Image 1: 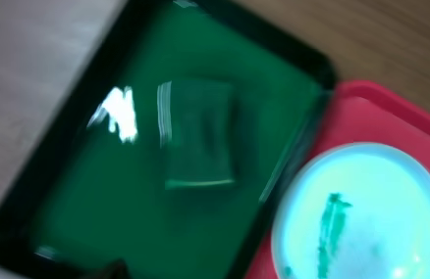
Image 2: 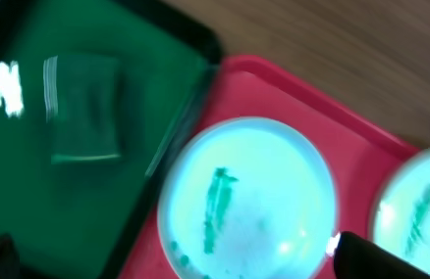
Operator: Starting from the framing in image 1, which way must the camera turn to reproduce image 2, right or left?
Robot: right
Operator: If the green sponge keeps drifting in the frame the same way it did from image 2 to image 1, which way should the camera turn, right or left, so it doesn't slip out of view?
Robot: right
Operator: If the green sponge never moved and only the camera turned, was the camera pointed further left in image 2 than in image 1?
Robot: no
